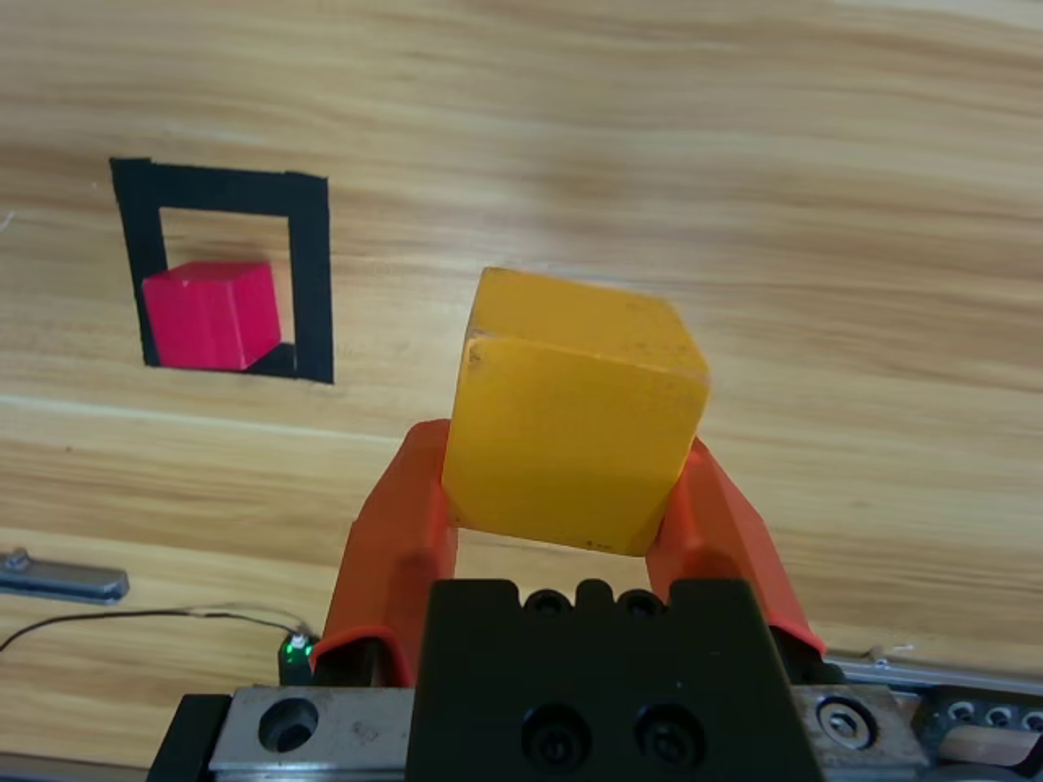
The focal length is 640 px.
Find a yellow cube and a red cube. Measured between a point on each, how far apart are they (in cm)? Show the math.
Yellow cube: at (571, 409), depth ≈ 11.1 cm
Red cube: at (209, 315), depth ≈ 27.0 cm
Gap across the image ≈ 14.6 cm
Depth gap = 27.0 - 11.1 = 15.9 cm
Distance = sqrt(gap across the image^2 + depth gap^2) = sqrt(14.6^2 + 15.9^2) = 21.6 cm
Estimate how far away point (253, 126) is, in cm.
28.0
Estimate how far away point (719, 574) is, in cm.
10.1
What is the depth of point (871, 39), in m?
0.249
